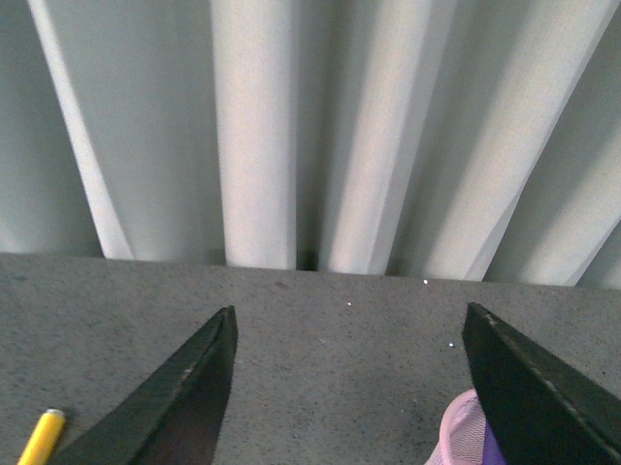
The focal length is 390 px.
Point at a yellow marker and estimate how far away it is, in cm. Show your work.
Pixel: (46, 433)
Edge pixels: (32, 434), (53, 445)
Span in the image = √((53 - 32)² + (445 - 434)²) = 24 px
True span ≈ 1.7 cm
Distance from the camera = focal length · true span / span in the image = 390 · 1.7 / 24 = 27.6 cm
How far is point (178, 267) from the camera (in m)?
0.452
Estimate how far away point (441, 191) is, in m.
0.444
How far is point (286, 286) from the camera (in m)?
0.447
